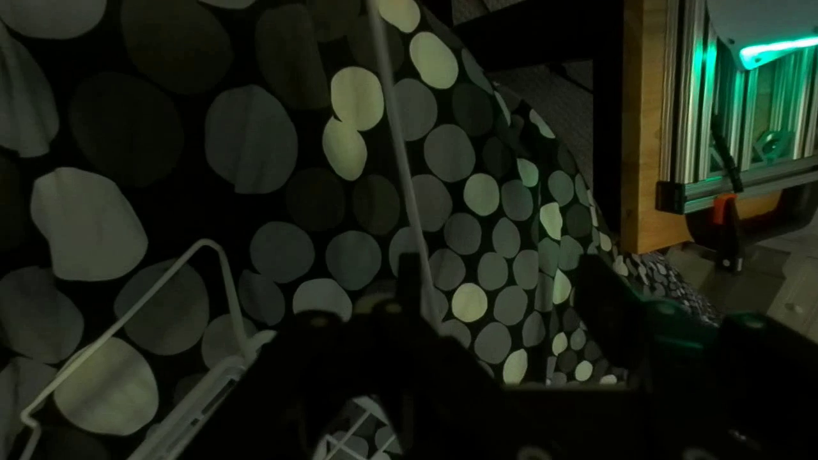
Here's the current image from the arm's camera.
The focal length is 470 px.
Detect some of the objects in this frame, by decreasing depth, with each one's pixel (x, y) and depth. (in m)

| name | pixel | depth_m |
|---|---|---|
| wooden board | [644, 229] | 0.599 |
| orange and black clamp | [725, 220] | 0.588 |
| black polka dot fabric | [133, 133] | 0.345 |
| white wire rack | [172, 435] | 0.241 |

